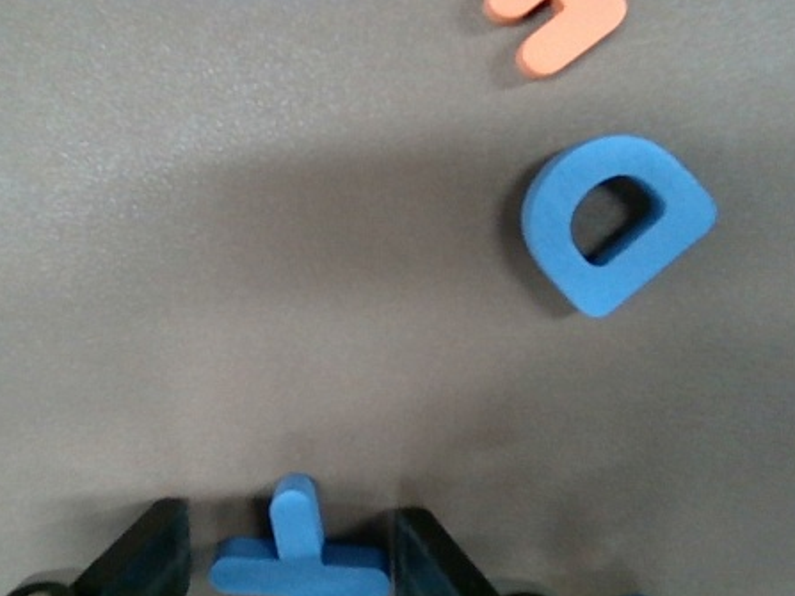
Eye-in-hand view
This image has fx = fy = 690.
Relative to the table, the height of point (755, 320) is 0.0 inches.
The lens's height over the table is 5.5 inches.
